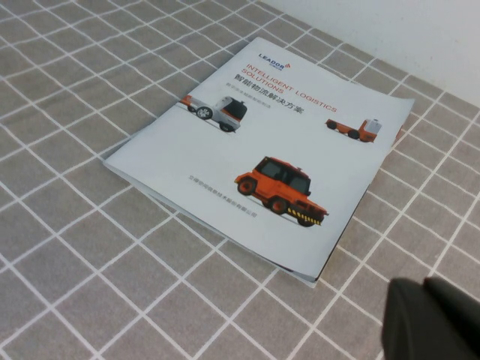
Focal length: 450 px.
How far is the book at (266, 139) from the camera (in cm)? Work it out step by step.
Actual size ≈ 21.2 cm
Opposite edges: (187, 95), (363, 193)
Size in the image = sqrt((363 - 187)^2 + (193 - 95)^2) = 201 px
Depth = focal length * actual size / size in the image = 450 * 21.2 / 201 = 47.5 cm
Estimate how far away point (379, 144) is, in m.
0.492
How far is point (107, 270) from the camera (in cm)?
34.7
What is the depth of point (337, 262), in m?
0.385
